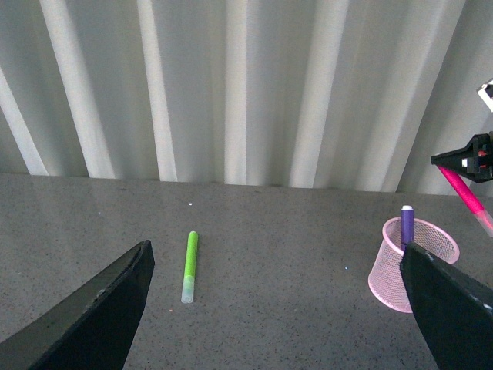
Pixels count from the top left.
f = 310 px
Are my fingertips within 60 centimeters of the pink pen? yes
